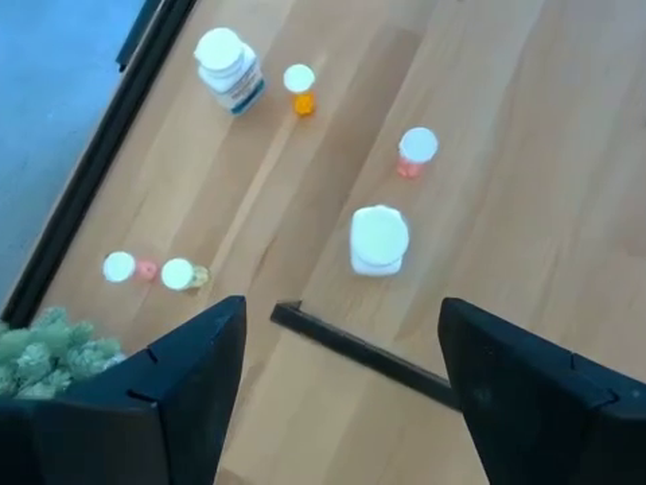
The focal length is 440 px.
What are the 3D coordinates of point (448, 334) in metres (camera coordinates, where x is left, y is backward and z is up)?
(-0.029, -0.101, -0.021)

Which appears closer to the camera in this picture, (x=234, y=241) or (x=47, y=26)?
(x=234, y=241)

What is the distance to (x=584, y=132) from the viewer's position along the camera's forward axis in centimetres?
39.1

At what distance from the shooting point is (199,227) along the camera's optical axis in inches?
17.44

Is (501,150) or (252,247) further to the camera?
(252,247)

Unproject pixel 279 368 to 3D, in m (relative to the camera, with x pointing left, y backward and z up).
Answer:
(0.043, -0.422, -0.123)

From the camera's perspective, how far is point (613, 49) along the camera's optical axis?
400 millimetres

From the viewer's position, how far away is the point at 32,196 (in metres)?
1.318

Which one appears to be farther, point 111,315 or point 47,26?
point 47,26

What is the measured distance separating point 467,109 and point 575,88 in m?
0.097

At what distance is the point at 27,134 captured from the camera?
1351 millimetres

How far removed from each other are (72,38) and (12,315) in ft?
4.297

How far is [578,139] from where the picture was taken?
0.391 meters

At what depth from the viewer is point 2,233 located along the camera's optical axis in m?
1.313

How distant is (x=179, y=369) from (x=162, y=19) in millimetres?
495

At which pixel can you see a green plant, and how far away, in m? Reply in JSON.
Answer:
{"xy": [30, 353], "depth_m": 0.305}

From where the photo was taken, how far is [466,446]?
0.404 meters

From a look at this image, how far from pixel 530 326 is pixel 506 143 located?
0.161 metres
